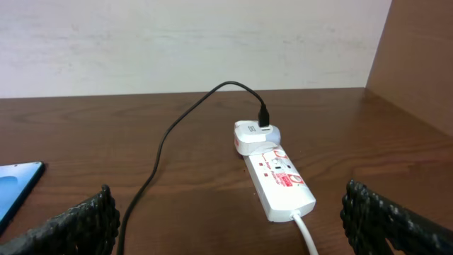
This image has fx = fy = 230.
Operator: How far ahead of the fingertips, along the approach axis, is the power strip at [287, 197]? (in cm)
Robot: 15.3 cm.
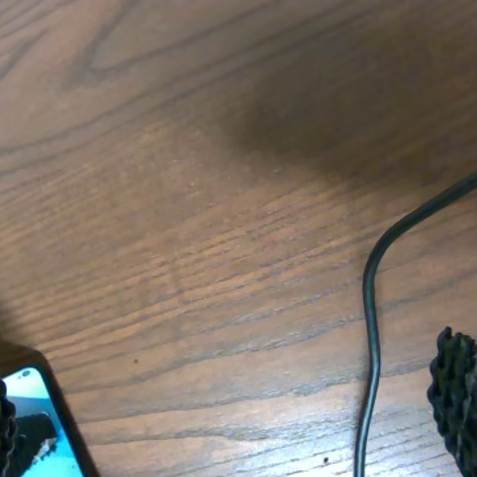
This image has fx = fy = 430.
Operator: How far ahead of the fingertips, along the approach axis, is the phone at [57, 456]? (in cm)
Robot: 10.3 cm.
